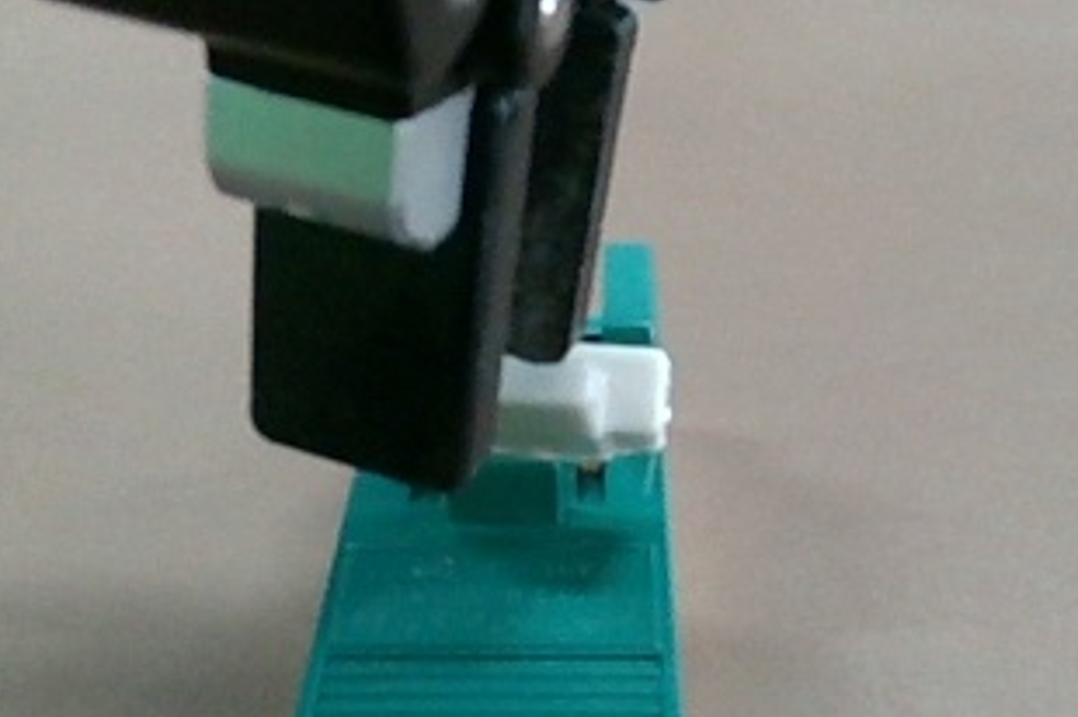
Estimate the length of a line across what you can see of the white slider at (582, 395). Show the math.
Real size ≈ 1.4 cm
Edges: (582, 346), (582, 461)
Size in the image = 461 − 346 = 115 px
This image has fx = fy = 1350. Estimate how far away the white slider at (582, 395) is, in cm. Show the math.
Distance = focal length × real size / size in the image = 1350 × 1.4 / 115 = 16.4 cm
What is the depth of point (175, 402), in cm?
25.8
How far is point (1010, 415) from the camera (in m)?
0.254
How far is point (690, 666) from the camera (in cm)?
19.7
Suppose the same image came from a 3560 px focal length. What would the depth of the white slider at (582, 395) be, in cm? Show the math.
Distance = focal length × real size / size in the image = 3560 × 1.4 / 115 = 43.3 cm
